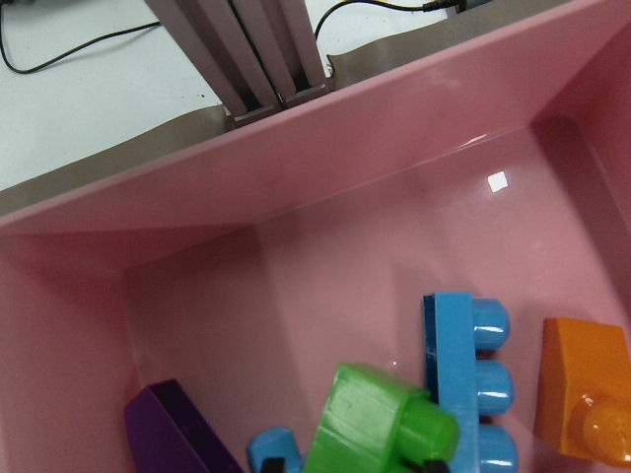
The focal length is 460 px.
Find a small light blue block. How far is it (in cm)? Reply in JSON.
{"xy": [274, 442], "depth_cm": 24.8}
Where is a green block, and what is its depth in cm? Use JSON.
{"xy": [382, 426], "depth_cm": 19.0}
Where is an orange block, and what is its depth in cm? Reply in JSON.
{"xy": [584, 403], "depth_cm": 20.2}
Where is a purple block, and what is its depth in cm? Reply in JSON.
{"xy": [172, 439], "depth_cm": 23.9}
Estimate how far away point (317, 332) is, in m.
0.269
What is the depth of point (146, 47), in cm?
47.1
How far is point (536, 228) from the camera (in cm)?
26.1
